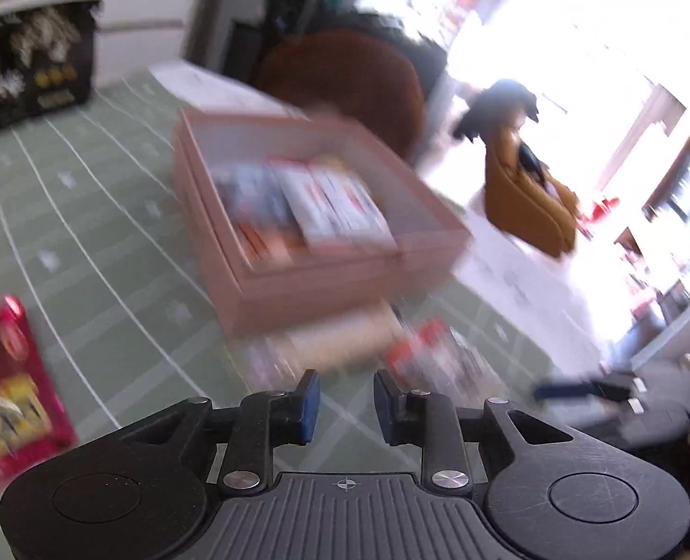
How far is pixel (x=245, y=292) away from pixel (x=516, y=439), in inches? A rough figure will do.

around 6 inches

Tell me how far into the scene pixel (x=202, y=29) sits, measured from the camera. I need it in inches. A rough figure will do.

around 93 inches

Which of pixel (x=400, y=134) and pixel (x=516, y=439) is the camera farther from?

pixel (x=400, y=134)

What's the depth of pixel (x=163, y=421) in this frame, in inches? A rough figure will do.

around 3 inches

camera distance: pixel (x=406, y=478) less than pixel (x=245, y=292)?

yes

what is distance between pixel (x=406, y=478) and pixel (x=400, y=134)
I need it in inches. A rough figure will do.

around 38 inches

